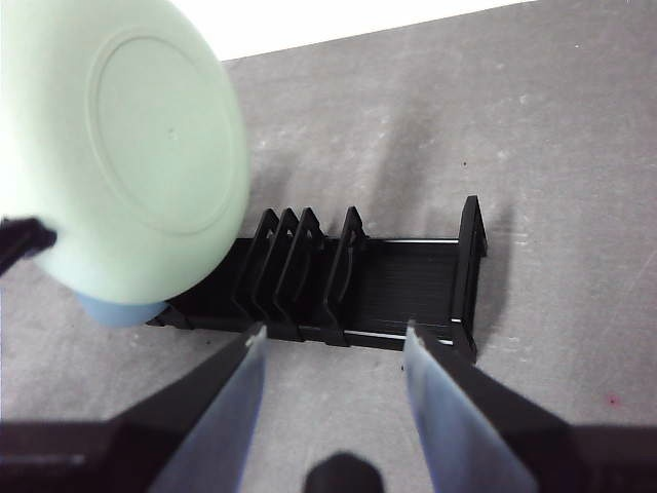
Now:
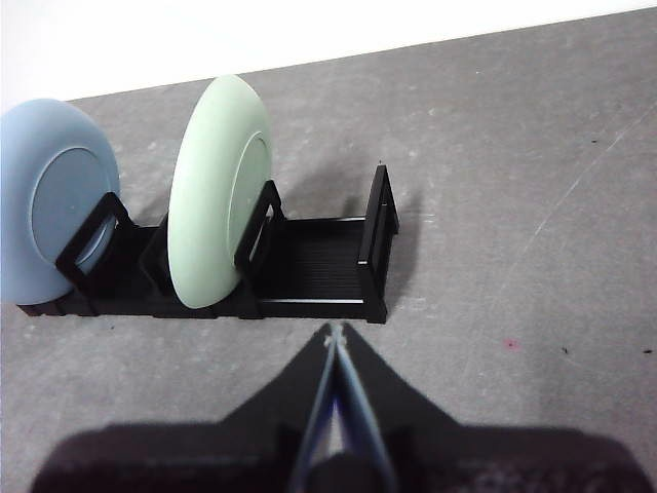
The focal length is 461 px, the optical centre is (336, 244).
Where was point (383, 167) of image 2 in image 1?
[475, 197]
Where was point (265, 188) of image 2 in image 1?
[347, 217]
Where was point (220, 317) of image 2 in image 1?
[307, 341]
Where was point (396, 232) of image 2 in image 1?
[485, 255]
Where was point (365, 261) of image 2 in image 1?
[459, 319]
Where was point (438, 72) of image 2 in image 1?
[530, 44]
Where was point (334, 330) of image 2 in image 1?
on the gripper
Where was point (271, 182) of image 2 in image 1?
[353, 208]
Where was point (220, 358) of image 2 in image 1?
[311, 386]
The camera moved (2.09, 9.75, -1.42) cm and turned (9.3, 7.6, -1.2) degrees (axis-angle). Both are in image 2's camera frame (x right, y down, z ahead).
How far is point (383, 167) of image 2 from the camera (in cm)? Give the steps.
Same point in image 1: (475, 197)
Lens distortion: small
Corrected for the turn = (475, 197) rotated by (-9.3, -7.6, 1.2) degrees = (410, 275)
Parallax in y = 275 - 167 = 108 px
Pixels from centre = 275 - 244 = 31 px
Depth = (focal length · move down - pixels from centre · move ahead) / parallax = (461 · 9.75 - 31 · (-1.42)) / 108 = (4494.75 - (-44.02)) / 108 = 4538.77 / 108 = 42.0 cm
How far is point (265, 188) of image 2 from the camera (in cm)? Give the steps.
Same point in image 1: (347, 217)
Lens distortion: small
Corrected for the turn = (347, 217) rotated by (-9.3, -7.6, 1.2) degrees = (285, 292)
Parallax in y = 292 - 188 = 104 px
Pixels from centre = 292 - 244 = 48 px
Depth = (focal length · move down - pixels from centre · move ahead) / parallax = (461 · 9.75 - 48 · (-1.42)) / 104 = (4494.75 - (-68.16)) / 104 = 4562.91 / 104 = 43.9 cm
